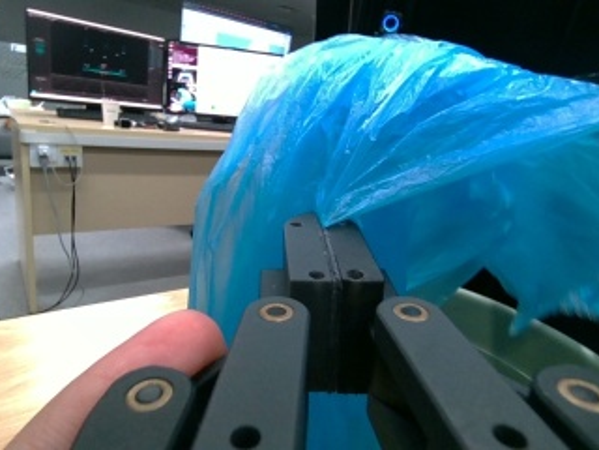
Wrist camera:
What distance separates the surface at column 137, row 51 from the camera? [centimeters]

Relative to the camera, the surface at column 137, row 51 sits at a depth of 190 cm.

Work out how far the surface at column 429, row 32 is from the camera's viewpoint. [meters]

The estimated depth of the surface at column 429, row 32 from the camera is 1.43 m.

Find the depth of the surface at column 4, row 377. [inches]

Relative to the camera, the surface at column 4, row 377 sits at a depth of 15 in.

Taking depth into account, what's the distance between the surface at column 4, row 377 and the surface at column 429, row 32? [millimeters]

The vector from the surface at column 4, row 377 to the surface at column 429, row 32 has a length of 1521 mm.

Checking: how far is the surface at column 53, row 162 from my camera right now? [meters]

In camera coordinates, the surface at column 53, row 162 has a depth of 1.42 m.

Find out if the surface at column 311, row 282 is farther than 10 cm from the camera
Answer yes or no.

no

